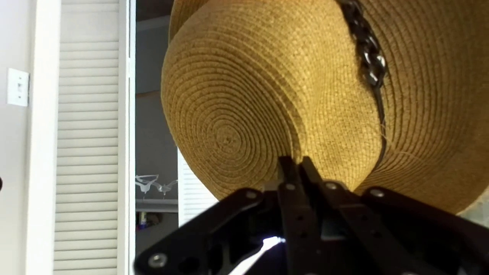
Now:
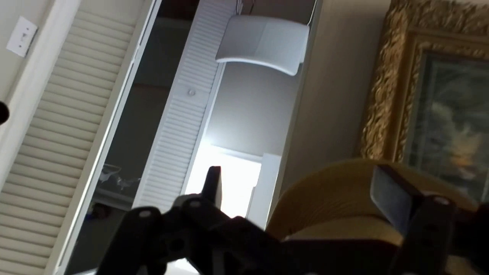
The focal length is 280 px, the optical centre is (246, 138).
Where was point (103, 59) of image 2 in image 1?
[99, 82]
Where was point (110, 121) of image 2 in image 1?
[127, 140]
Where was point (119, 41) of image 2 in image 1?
[108, 60]
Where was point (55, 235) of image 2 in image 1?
[115, 256]
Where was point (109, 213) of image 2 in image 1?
[162, 218]
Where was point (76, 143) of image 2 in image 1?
[103, 170]
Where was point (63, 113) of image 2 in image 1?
[82, 146]
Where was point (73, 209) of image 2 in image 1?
[121, 230]
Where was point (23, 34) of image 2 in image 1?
[18, 84]
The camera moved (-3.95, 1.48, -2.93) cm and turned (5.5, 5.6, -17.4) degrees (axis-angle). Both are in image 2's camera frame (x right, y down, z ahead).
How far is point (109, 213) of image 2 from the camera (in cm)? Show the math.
Same point in image 1: (162, 218)
Lens distortion: small
With the camera's turn undone = (162, 218) rotated by (-5.5, -5.6, 17.4) degrees = (103, 216)
Shift in x = 103 - 109 = -6 px, too small to triangulate
Depth ≈ 214.7 cm
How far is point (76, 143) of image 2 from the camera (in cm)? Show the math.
Same point in image 1: (103, 170)
Lens distortion: small
With the camera's turn undone = (103, 170) rotated by (-5.5, -5.6, 17.4) degrees = (58, 148)
Shift in x = 58 - 76 = -18 px
Pixels from centre = 58 - 246 = -188 px
Depth = (focal length × move right - pixels from centre × move ahead) / shift = (280 × (-3.95) - (-188) × (-2.93)) / (-18) = (-1106 - 550.84) / (-18) = -1656.84 / (-18) = 92.0 cm
